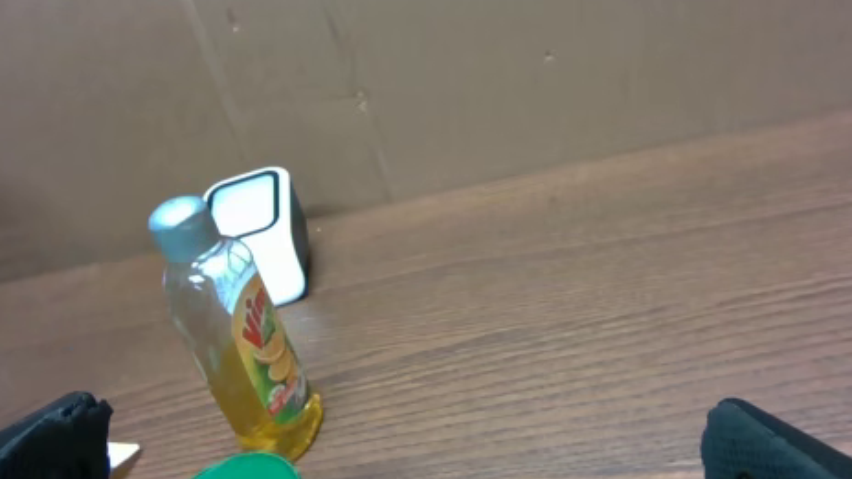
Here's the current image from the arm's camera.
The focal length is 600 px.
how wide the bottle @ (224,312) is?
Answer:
approximately 50mm
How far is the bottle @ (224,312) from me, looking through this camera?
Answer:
approximately 315mm
